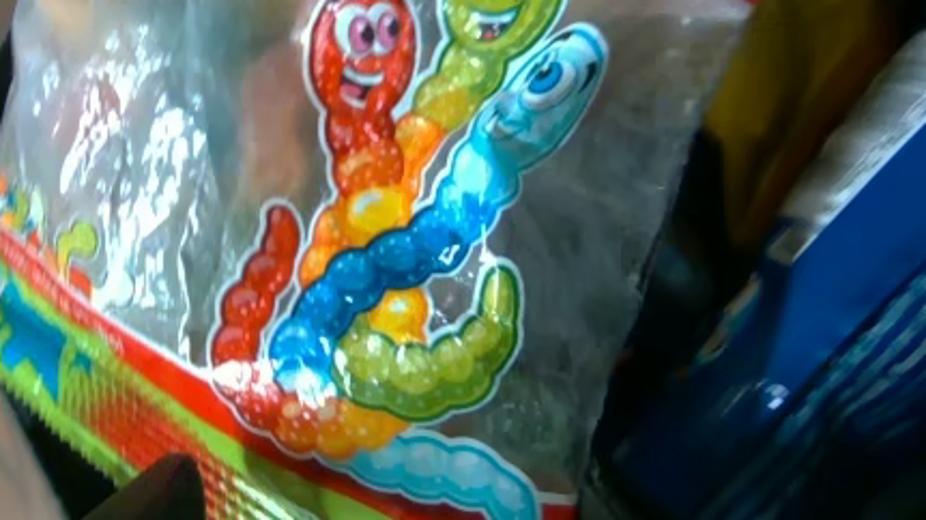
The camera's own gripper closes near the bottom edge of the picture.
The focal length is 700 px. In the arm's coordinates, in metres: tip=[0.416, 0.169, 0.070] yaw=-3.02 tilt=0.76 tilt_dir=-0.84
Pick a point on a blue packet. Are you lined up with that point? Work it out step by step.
Blue packet: pixel (896, 297)
Where the gripper would land if lowered straight down: (373, 506)
Error right in the picture: about 0.066 m
Error up in the picture: about 0.029 m
Picture right, in the arm's axes = (cos(yaw), sin(yaw)) = (cos(-3.02), sin(-3.02)) = (-0.993, -0.121)
Picture up, in the arm's axes = (-sin(yaw), cos(yaw)) = (0.121, -0.993)
Move = error right * picture right + error up * picture up = 0.066 * (-0.993, -0.121) + 0.029 * (0.121, -0.993) = (-0.062, -0.037) m
New position = tip + move = (0.416, 0.169) + (-0.062, -0.037) = (0.354, 0.132) m
Distance to move = sqrt((-0.062)^2 + (-0.037)^2) = 0.072 m
Lined up (within 0.02 m)? 0.072 >= 0.02, so no
